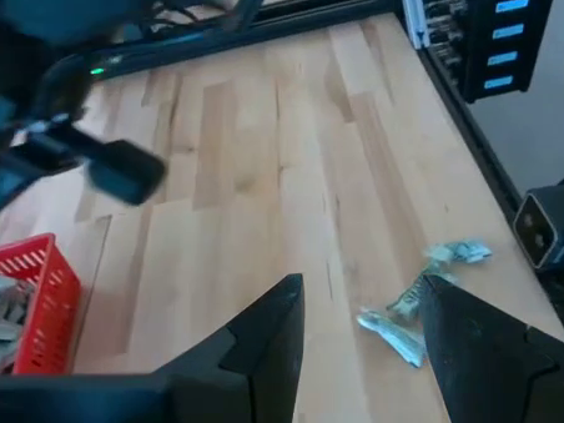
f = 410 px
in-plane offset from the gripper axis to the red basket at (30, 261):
left: 25.9 cm, down: 9.0 cm
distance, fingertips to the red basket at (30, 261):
34.4 cm
